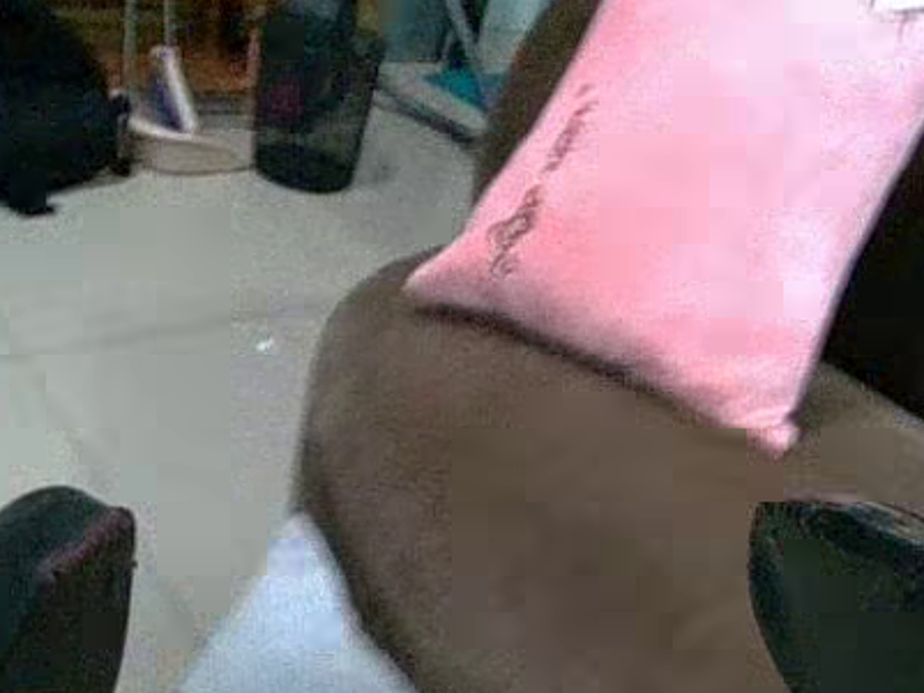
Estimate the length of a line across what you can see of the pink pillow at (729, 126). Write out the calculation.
Physical span ≈ 22.2 cm
Edge pixels: (582, 47), (879, 206)
Apparent span = √((879 − 582)² + (206 − 47)²) = 337 px
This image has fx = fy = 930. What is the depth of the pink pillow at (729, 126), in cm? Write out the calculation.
Distance = focal length × physical span / apparent span = 930 × 22.2 / 337 = 61.3 cm
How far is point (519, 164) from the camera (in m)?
0.62
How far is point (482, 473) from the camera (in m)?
0.53
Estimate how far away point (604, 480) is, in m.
0.53
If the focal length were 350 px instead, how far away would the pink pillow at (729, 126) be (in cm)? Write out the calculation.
Distance = focal length × physical span / apparent span = 350 × 22.2 / 337 = 23.1 cm
